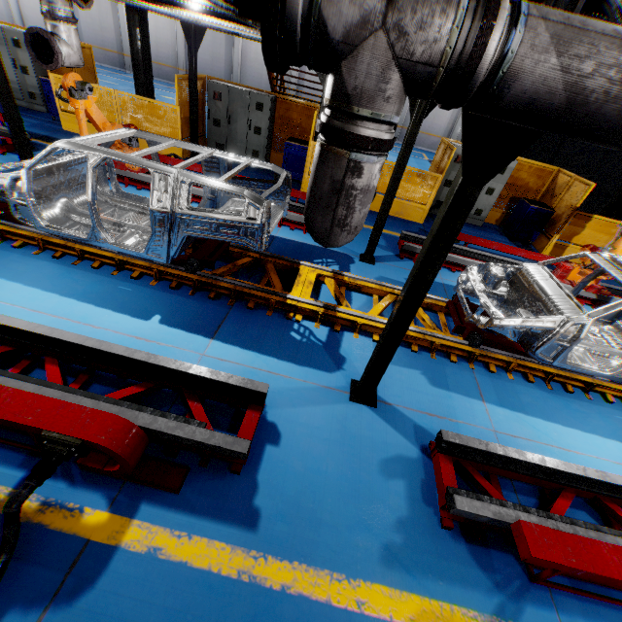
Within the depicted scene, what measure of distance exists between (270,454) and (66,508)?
1.76 meters

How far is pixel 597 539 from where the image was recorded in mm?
2902

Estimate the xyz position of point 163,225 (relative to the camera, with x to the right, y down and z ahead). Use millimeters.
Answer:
(-2036, -1176, 4301)

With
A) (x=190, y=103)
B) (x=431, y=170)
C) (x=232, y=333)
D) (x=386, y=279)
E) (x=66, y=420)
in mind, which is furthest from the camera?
(x=431, y=170)

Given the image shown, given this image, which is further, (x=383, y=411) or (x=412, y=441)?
(x=383, y=411)

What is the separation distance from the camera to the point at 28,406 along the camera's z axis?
2576 millimetres

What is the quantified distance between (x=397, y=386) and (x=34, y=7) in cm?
3462

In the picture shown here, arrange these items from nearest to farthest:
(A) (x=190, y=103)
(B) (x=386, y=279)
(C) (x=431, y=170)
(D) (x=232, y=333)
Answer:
(D) (x=232, y=333)
(B) (x=386, y=279)
(A) (x=190, y=103)
(C) (x=431, y=170)

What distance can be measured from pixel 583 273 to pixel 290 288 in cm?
721

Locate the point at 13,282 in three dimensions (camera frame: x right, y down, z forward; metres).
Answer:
(-4.27, -0.41, 4.45)

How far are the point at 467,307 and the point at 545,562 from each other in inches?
134

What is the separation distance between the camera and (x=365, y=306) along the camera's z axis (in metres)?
5.77

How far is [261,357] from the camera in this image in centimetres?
431

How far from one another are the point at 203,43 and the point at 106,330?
25.7 metres

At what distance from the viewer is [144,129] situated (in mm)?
9703

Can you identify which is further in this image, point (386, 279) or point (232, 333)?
point (386, 279)

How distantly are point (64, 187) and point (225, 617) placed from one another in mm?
6453

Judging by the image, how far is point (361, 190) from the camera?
6.84 ft

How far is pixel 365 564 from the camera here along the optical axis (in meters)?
2.72

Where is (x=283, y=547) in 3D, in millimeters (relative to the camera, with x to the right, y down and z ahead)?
(-240, 2048, 2691)

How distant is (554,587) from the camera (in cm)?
286

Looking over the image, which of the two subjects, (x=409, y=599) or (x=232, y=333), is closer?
(x=409, y=599)

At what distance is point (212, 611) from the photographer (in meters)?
2.30
